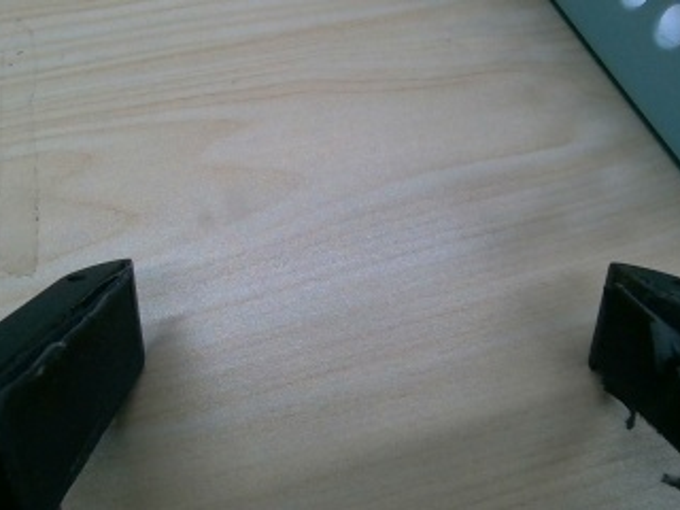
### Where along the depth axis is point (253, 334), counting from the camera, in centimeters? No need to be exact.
10

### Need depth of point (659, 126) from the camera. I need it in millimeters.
122

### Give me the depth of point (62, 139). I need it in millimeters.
120

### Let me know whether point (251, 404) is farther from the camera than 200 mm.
no

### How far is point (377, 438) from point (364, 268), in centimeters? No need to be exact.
4

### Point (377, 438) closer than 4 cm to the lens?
no

